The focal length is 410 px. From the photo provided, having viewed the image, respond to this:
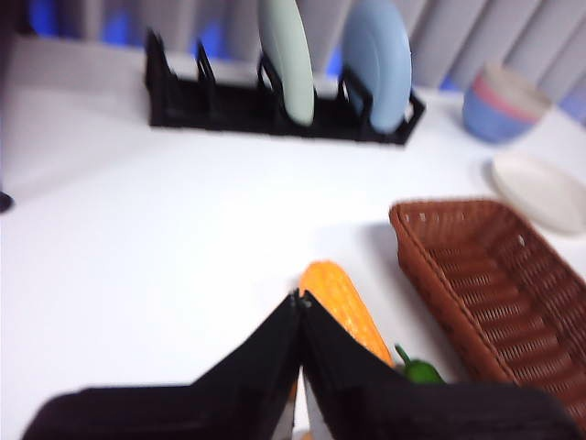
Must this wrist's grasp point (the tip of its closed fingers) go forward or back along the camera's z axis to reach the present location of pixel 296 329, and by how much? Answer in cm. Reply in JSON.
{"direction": "back", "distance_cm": 2.5}

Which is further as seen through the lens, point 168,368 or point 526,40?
point 526,40

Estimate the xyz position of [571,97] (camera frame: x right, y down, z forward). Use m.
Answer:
(0.683, -0.309, 1.048)

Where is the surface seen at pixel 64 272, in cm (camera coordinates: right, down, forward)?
(-19.6, 4.3, 34.9)

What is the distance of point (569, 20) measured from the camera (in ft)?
2.911

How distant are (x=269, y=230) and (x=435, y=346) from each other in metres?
0.204

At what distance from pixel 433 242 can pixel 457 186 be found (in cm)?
18.8

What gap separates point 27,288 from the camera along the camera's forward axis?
1.082 ft

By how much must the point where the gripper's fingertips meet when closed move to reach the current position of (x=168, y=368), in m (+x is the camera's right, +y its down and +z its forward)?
(-0.101, 0.086, 0.186)

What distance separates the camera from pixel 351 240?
480 mm

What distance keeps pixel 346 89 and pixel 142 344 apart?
513 millimetres

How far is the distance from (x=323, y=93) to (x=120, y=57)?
314 mm

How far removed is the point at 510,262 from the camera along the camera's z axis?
479 mm

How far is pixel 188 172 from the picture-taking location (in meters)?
0.481

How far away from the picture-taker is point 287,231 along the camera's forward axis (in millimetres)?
460

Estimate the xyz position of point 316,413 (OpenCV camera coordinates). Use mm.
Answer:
(4, 44, 95)

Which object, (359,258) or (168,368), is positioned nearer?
(168,368)

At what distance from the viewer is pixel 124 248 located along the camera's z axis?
1.256 ft

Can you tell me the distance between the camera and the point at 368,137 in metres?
0.646

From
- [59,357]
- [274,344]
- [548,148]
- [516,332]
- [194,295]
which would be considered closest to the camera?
[274,344]

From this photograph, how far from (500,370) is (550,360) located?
0.133 metres

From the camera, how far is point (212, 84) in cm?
54.6

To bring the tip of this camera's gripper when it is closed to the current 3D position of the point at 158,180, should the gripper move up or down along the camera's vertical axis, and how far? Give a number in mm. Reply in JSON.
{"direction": "up", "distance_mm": 71}

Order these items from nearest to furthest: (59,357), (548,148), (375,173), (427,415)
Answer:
1. (427,415)
2. (59,357)
3. (375,173)
4. (548,148)

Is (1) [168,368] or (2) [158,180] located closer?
(1) [168,368]

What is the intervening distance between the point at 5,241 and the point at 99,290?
0.302 ft

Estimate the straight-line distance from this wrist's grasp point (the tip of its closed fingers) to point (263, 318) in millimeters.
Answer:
251
